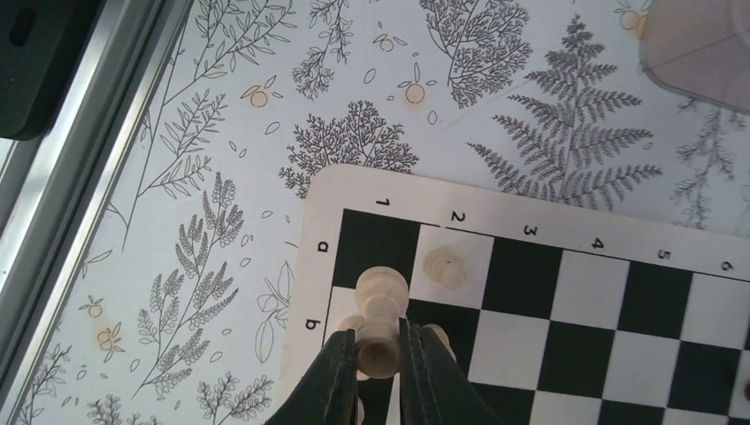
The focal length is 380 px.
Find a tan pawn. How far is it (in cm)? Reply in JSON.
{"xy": [444, 269], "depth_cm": 16.7}
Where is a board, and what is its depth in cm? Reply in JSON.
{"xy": [594, 319], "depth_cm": 19.3}
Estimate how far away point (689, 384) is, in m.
0.200
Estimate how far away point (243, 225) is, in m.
0.176
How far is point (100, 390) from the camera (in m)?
0.175
